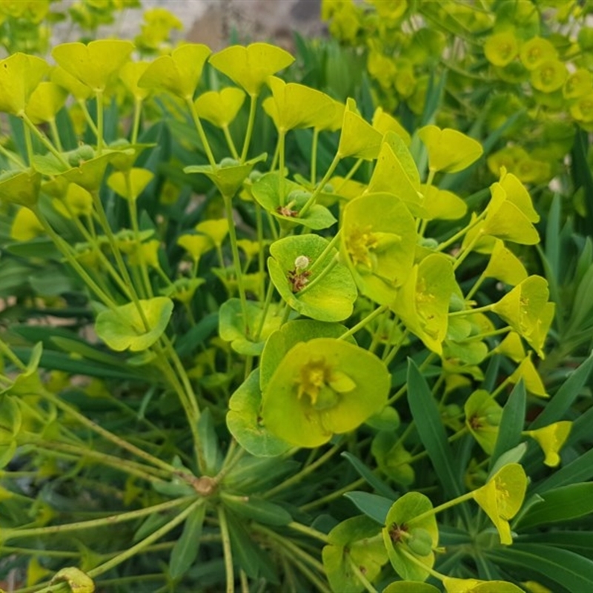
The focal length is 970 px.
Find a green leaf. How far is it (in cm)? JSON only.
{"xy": [431, 430], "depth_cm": 26.2}
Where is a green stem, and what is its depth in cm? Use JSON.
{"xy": [237, 261], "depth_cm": 22.9}
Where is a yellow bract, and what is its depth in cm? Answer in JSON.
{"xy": [251, 64], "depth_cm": 22.7}
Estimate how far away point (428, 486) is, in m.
0.299
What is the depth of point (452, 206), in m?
0.255
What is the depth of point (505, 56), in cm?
33.2
